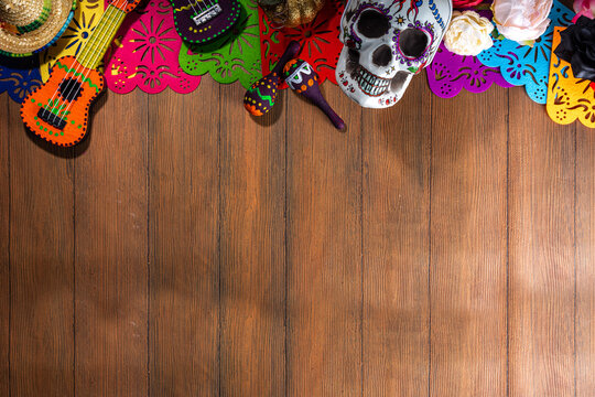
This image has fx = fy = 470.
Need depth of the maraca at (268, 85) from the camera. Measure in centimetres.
61.2 centimetres
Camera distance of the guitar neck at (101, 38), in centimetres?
64.1 centimetres
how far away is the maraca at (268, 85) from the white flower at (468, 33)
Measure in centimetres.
26.5 centimetres
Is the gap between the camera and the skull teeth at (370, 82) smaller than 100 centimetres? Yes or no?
yes
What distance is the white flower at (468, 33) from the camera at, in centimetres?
60.4 centimetres
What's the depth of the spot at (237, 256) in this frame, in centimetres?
66.2 centimetres
